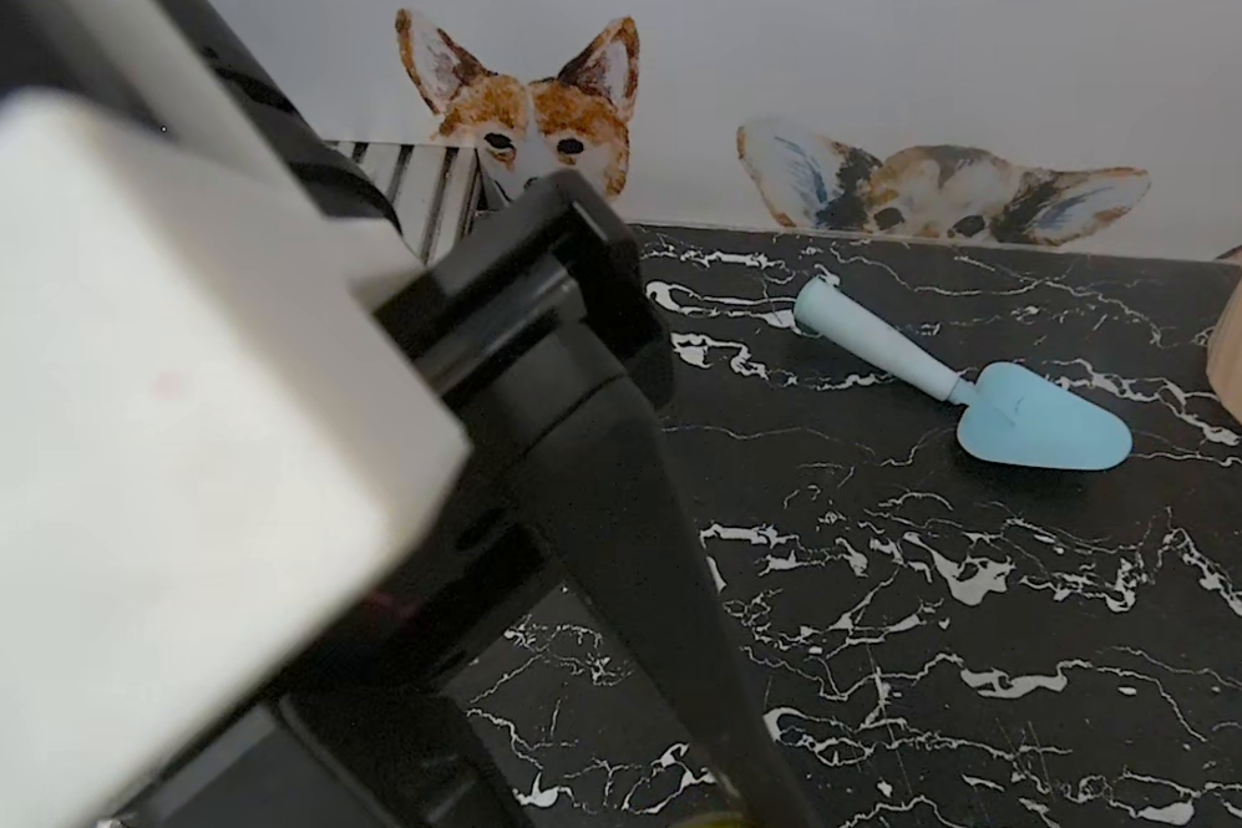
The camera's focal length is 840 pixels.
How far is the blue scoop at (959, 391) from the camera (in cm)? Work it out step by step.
Actual span ≈ 19.1 cm
Edges: (793, 309), (1110, 467)
Apparent span = sqrt((1110 - 793)^2 + (467 - 309)^2) = 354 px
Depth = focal length * actual span / apparent span = 840 * 19.1 / 354 = 45.3 cm
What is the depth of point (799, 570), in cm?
42.1
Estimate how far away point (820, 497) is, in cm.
44.4
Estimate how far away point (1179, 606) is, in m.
0.430
